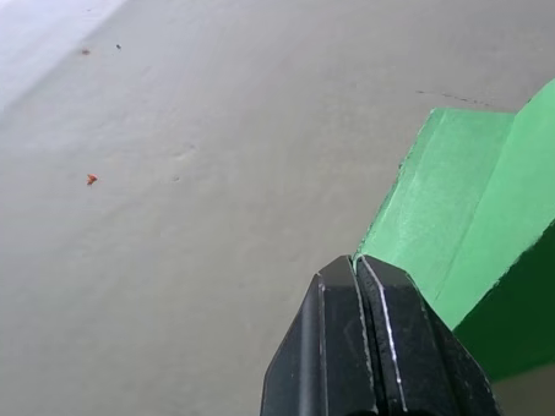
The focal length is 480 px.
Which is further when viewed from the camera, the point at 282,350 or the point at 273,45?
the point at 273,45

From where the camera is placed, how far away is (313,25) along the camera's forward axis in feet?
0.745

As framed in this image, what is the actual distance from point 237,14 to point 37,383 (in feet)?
0.584

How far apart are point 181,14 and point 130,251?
13.1 centimetres

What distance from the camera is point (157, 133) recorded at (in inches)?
7.33

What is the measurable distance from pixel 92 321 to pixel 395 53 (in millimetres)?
163

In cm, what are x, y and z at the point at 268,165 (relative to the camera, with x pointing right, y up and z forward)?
(-0.3, 1.5, 17.5)

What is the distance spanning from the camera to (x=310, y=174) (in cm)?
17.2

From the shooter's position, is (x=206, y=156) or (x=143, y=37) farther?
(x=143, y=37)

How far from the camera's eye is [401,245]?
0.151 meters

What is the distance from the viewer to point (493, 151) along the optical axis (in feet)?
0.564

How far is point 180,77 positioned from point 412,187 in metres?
0.106

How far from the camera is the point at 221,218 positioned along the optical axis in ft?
0.531

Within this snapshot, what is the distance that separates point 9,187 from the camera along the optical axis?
17.3cm

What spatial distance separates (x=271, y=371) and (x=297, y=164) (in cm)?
11.5

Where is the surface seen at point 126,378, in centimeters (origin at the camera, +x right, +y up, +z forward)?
(-4.0, -4.6, 13.0)

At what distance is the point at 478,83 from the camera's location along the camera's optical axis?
200 millimetres

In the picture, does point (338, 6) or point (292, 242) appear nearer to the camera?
point (292, 242)

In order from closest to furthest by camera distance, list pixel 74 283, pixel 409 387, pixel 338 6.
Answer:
1. pixel 409 387
2. pixel 74 283
3. pixel 338 6

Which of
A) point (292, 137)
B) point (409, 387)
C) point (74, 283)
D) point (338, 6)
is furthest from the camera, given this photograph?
point (338, 6)

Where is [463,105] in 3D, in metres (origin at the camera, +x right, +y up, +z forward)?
(0.075, 0.041, 0.192)

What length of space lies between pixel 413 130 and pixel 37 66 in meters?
0.158

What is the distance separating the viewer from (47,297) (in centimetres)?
14.6
